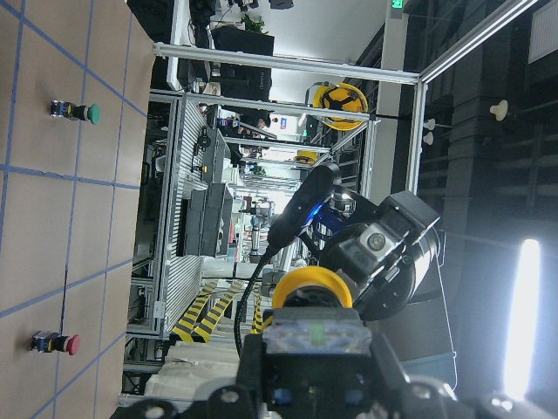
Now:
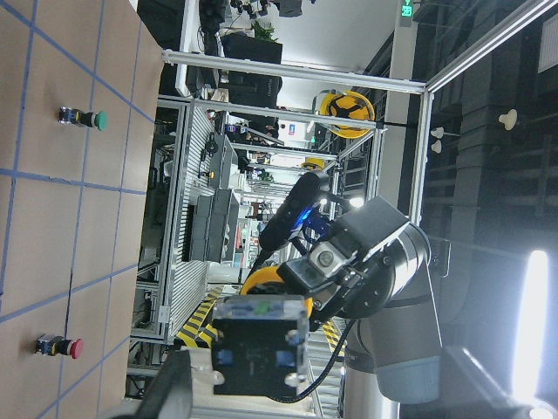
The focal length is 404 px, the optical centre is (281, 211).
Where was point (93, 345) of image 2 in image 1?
[90, 341]
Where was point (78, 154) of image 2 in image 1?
[70, 149]
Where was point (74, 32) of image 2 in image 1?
[64, 24]
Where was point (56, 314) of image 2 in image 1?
[51, 311]
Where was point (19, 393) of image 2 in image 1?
[16, 390]
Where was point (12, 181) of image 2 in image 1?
[5, 175]
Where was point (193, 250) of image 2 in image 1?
[187, 245]
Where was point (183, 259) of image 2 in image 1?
[177, 254]
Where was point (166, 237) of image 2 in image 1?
[160, 233]
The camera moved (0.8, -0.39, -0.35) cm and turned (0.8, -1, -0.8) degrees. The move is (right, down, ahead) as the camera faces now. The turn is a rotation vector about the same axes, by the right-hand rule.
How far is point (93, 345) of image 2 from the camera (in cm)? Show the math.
Same point in image 1: (90, 341)
Lens distortion: small
Corrected for the turn = (90, 341) rotated by (-0.8, 1, 0.8) degrees = (96, 344)
Disparity in x = 96 - 93 = 3 px, too small to triangulate
Estimated depth: about 107.8 cm
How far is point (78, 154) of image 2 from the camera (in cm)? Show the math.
Same point in image 1: (70, 149)
Lens distortion: small
Corrected for the turn = (70, 149) rotated by (-0.8, 1, 0.8) degrees = (80, 152)
Disparity in x = 80 - 78 = 2 px, too small to triangulate
Estimated depth: about 86.7 cm
